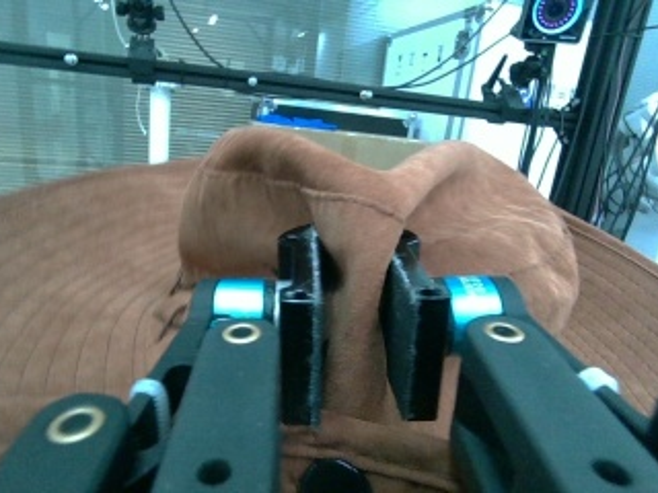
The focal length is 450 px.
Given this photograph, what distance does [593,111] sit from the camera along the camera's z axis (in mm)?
1117

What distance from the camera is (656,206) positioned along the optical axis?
2.48m

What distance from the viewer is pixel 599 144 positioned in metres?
1.14

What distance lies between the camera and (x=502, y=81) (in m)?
1.12

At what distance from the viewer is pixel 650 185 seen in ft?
7.80

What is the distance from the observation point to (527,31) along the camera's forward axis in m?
0.99

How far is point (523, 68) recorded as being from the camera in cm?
105.7
